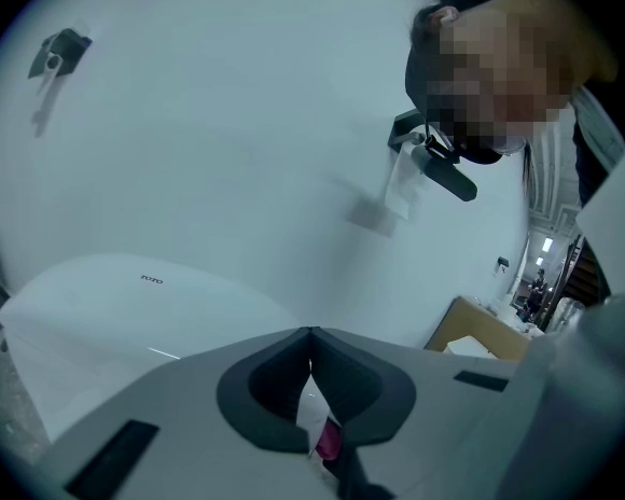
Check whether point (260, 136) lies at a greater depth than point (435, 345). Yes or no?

No.

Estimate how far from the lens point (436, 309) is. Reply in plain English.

72.2 centimeters, roughly.

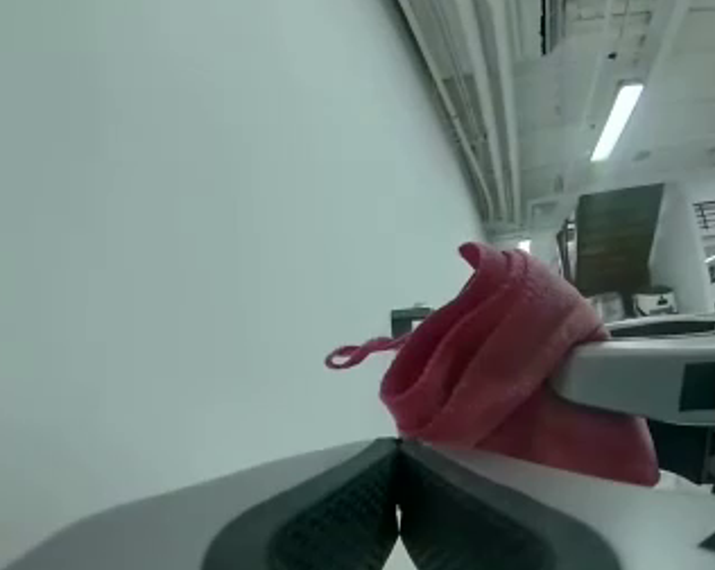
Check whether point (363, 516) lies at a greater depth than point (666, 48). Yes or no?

No.

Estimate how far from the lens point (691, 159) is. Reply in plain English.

279.0 centimeters, roughly.

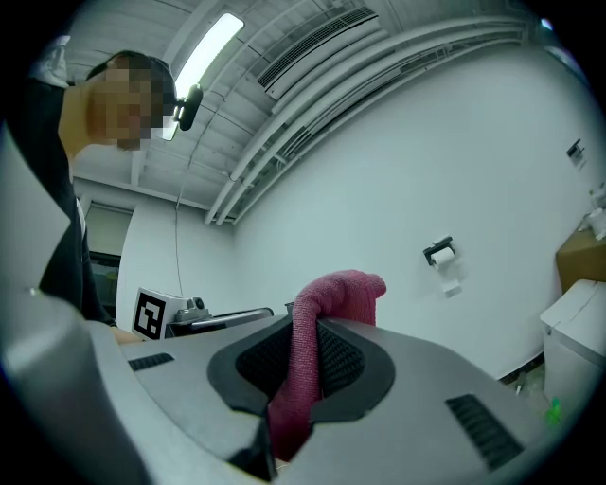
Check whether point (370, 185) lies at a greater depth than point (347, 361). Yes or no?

Yes.

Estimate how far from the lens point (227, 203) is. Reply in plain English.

182.6 centimeters, roughly.

